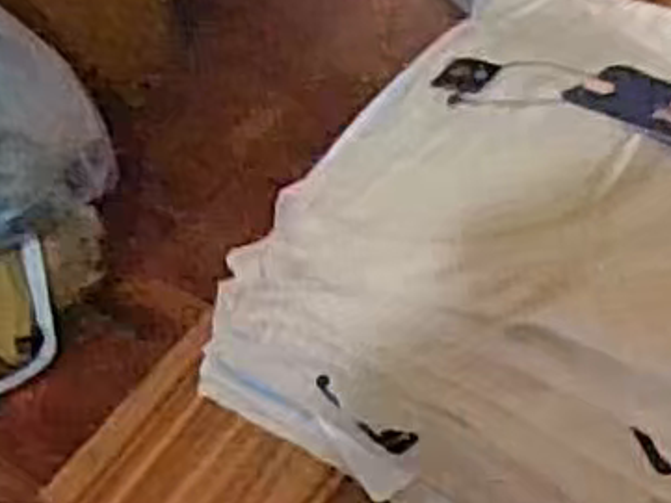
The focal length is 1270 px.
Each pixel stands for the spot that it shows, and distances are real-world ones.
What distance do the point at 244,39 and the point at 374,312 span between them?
133.7cm

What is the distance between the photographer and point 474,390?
0.470 m

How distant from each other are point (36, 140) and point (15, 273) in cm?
18.2

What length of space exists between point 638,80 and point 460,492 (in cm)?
19.0

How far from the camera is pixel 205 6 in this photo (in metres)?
1.726

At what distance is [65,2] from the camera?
155.3cm

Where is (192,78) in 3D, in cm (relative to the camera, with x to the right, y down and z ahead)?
(-18.9, -22.9, 171.5)

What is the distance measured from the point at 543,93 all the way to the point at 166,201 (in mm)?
1216

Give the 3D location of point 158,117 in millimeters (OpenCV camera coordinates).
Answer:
(-229, -174, 1681)

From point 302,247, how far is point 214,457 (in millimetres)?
152

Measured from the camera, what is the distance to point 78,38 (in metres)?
1.578

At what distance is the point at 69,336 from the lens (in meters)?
1.498

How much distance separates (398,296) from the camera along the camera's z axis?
0.481 metres

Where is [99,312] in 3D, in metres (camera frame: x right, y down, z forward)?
(-0.280, 0.074, 1.528)

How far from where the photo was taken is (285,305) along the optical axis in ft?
1.642

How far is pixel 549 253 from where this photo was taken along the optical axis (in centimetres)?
45.9

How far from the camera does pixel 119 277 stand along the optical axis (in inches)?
60.69

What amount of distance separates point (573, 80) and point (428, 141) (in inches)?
2.88
